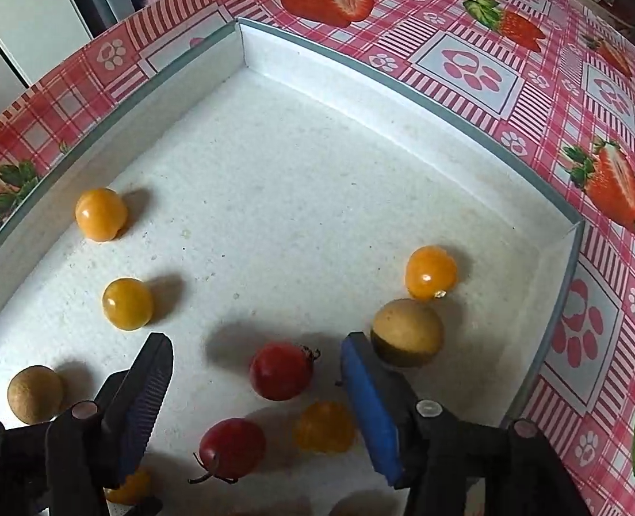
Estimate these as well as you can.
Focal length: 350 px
**Question:** Depth reading at the spot at (161, 370)? A rough figure will do. Reply in plain English.
**Answer:** The estimated depth of the spot at (161, 370) from the camera is 10 centimeters.

**Question:** I need to know which is nearer the camera, the spot at (206, 107) or the spot at (10, 332). Reply in plain English.
**Answer:** Out of the spot at (206, 107) and the spot at (10, 332), closest to the camera is the spot at (10, 332).

**Question:** Assess if the spot at (399, 392) is at a larger distance from the camera than the spot at (434, 321).
**Answer:** No.

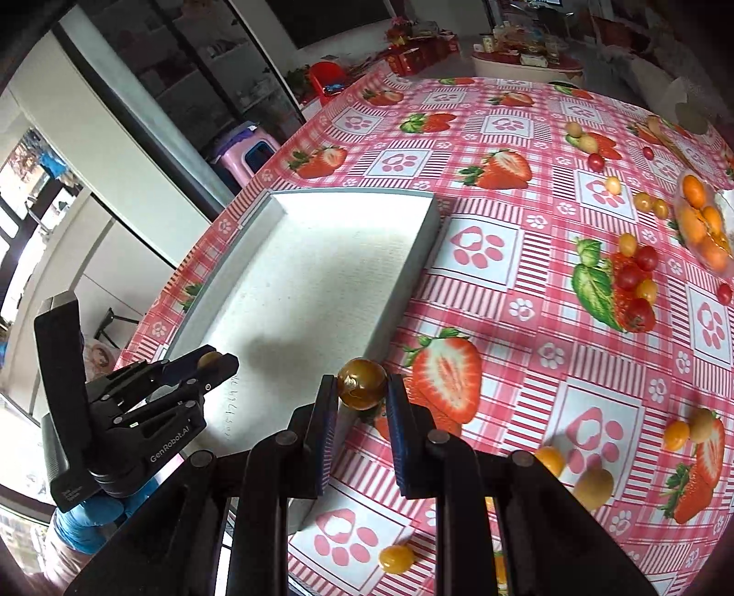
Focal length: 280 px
**Question:** Depth reading at the spot at (406, 183)? A rough figure will do. Reply in plain English.
**Answer:** The estimated depth of the spot at (406, 183) from the camera is 29 centimeters.

**Question:** I need to know which is nearer the camera, the spot at (333, 493) or the spot at (443, 226). Reply in plain English.
**Answer:** Out of the spot at (333, 493) and the spot at (443, 226), closest to the camera is the spot at (333, 493).

**Question:** Assess if the spot at (463, 143) is at a larger distance from the camera than the spot at (557, 357).
**Answer:** Yes.

